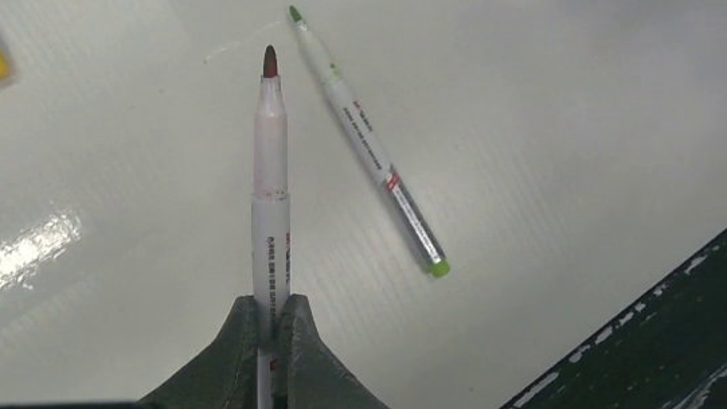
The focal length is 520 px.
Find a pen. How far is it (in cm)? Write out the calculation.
Pixel: (346, 106)
Opposite edges: (290, 9), (442, 275)
Size in the image = √((442 - 290)² + (275 - 9)²) = 306 px
True size ≈ 13.4 cm
Depth = focal length × true size / size in the image = 520 × 13.4 / 306 = 22.8 cm
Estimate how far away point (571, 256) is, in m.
0.27
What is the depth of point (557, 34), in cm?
25.3
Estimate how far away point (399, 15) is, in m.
0.23
